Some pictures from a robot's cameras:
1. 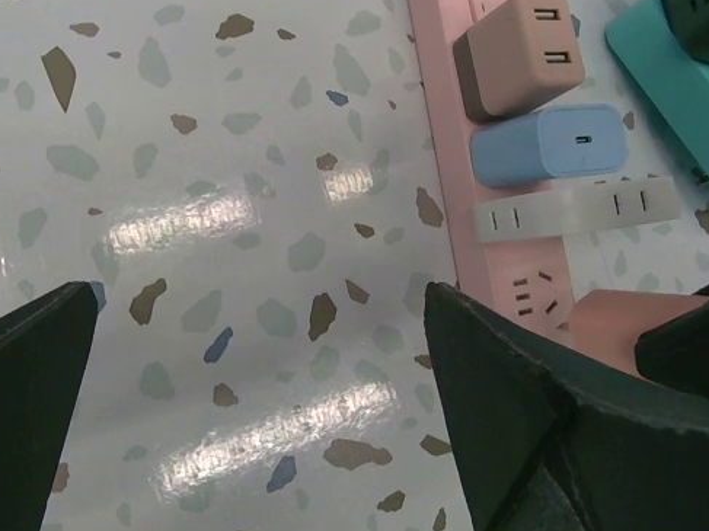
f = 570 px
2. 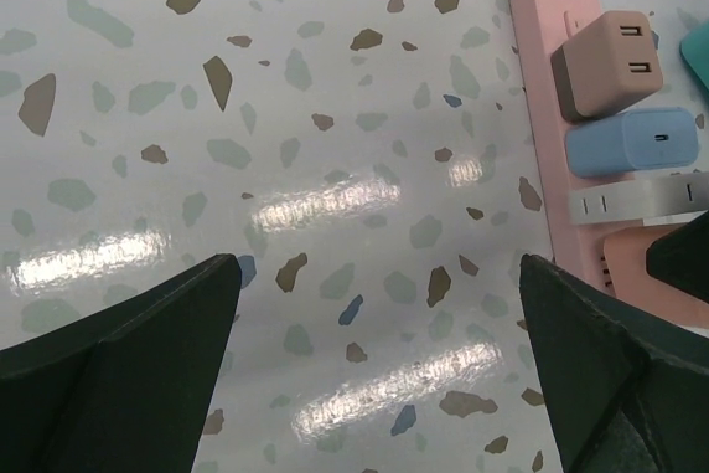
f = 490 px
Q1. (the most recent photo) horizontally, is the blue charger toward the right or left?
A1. right

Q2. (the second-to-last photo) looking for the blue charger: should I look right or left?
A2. right

